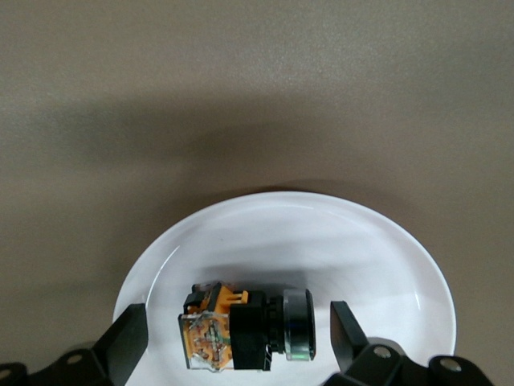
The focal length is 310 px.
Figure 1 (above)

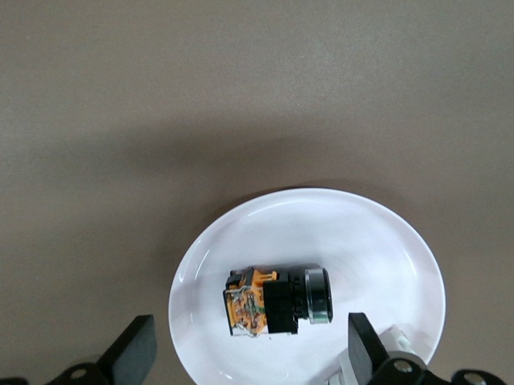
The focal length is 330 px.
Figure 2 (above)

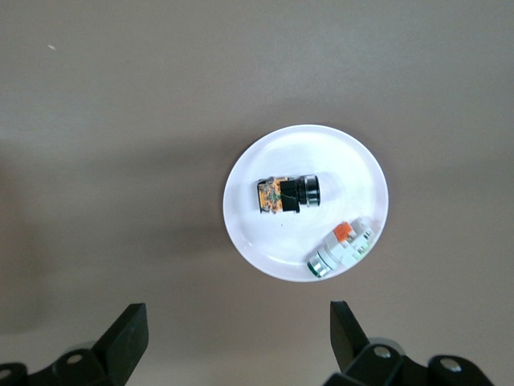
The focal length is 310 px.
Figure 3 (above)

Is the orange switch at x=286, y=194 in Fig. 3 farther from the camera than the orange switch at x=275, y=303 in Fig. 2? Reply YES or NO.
YES.
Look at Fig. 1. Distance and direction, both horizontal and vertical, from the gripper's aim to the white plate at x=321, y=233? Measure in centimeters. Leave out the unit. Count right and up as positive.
[4.4, 3.8]
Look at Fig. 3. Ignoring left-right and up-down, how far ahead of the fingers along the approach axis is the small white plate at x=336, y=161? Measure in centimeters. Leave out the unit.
19.6
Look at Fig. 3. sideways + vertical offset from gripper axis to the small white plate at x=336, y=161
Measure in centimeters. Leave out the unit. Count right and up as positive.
[10.1, 7.5]
